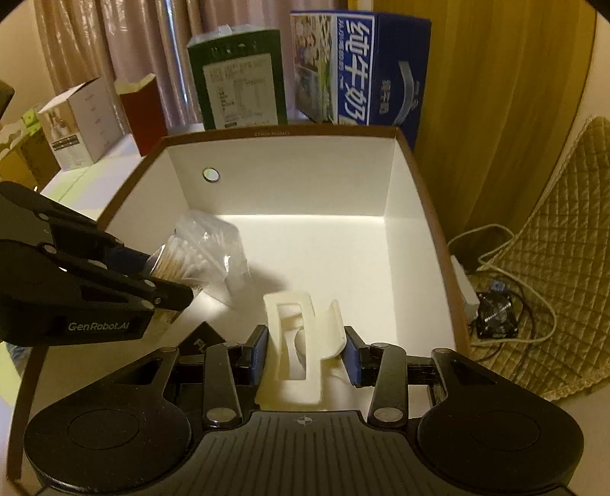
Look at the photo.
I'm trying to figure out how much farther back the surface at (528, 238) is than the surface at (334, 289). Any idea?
24.2 centimeters.

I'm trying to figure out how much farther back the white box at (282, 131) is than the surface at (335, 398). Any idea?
4.6 centimeters.

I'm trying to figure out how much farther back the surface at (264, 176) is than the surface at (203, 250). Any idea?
9.4 centimeters.

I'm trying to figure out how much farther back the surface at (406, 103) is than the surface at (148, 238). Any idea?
6.8 centimeters.

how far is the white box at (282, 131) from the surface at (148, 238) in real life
16.5 centimeters.

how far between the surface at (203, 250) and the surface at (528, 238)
67.5 centimeters.

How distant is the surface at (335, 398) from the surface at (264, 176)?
22.3 centimeters.

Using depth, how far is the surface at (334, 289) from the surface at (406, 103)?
26.3 centimeters.

